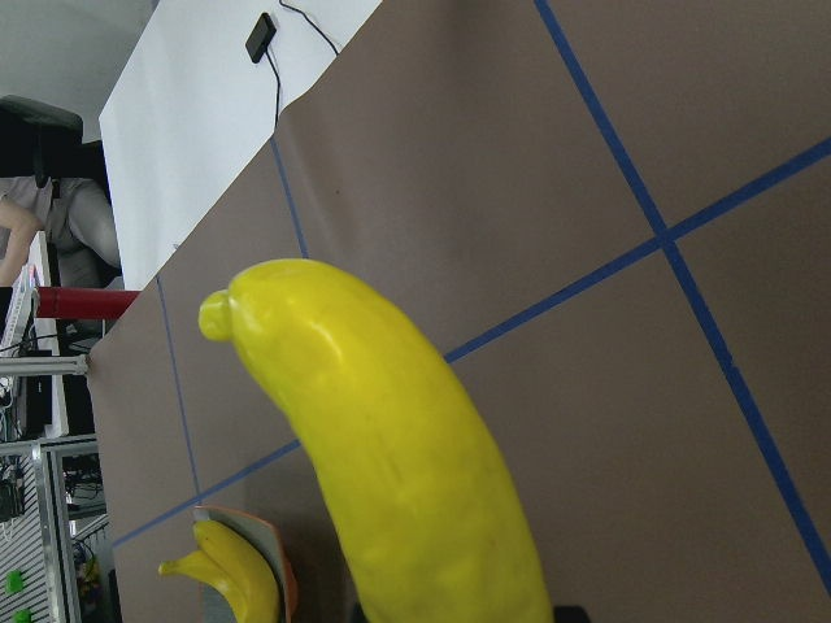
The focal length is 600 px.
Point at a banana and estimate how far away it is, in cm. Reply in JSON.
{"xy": [417, 486], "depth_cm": 12.4}
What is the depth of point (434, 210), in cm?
61.1
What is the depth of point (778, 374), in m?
0.395
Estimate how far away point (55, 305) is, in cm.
117.7
